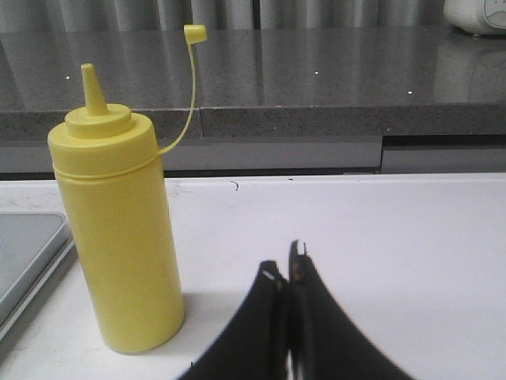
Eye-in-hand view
From the tips of the fingers, how far is it to the seasoning located at (119, 238)?
A: 0.184m B: 0.128m C: 0.265m D: 0.380m
=> A
